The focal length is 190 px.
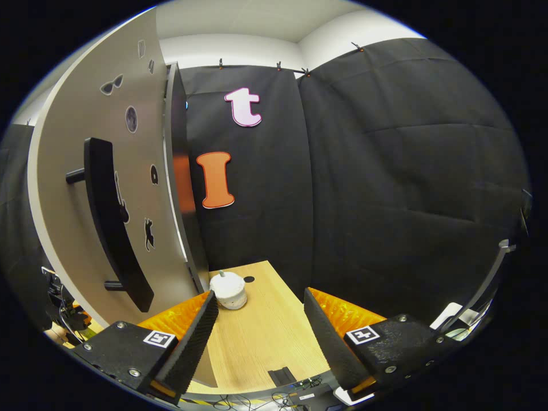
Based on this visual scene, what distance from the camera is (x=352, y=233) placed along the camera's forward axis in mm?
880

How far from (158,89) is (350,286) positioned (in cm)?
123.7

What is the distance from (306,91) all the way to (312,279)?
4.833ft

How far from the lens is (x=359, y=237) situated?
0.842 metres

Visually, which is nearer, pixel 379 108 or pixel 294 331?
pixel 294 331

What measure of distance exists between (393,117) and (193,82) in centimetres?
99.5

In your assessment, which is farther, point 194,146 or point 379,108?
point 194,146

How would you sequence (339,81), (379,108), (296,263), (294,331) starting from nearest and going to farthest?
(294,331), (379,108), (339,81), (296,263)

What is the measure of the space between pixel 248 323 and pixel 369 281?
63.2cm

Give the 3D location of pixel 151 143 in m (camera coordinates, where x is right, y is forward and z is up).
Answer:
(-0.222, 0.264, 0.133)

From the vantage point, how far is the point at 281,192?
101.0cm

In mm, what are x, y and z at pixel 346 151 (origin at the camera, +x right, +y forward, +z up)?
(377, 856, 314)

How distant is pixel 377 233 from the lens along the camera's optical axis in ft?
2.422

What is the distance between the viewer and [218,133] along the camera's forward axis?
824 mm

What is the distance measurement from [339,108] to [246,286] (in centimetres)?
113.1

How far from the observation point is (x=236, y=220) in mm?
943

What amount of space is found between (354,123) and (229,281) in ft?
3.168

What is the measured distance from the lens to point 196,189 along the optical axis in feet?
2.718

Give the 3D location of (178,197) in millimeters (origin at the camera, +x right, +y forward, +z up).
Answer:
(-223, 389, 22)

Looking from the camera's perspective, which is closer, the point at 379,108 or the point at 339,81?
the point at 379,108

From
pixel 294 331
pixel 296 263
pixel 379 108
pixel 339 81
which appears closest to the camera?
pixel 294 331

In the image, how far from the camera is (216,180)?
2.830 ft

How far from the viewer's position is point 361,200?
0.817 meters
